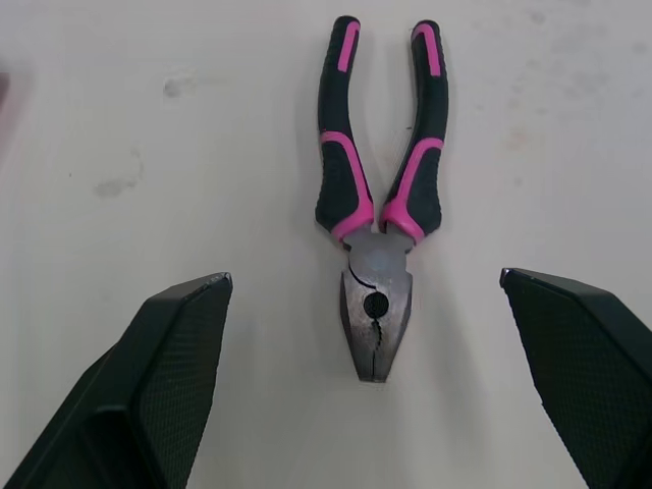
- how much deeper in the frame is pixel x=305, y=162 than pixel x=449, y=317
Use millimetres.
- The gap is 25 mm.
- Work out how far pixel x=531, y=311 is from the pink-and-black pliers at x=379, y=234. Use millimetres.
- About 79 mm.
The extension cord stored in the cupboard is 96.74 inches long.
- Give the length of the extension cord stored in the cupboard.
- The extension cord is 96.74 inches long.
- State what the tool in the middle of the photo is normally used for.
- Gripping, bending and cutting wire.
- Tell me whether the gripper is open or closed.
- The gripper is open.
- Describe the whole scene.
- A pair of pliers with black and pink handles lies on a pale, slightly marked surface, with its metal jaws pointing toward the bottom of the photo. Two dark, textured gripper fingers are spread apart at the lower left and lower right. A blurry dark reddish patch shows at the left edge.
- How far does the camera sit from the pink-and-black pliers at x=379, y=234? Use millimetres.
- It's roughly 162 mm from the lens.
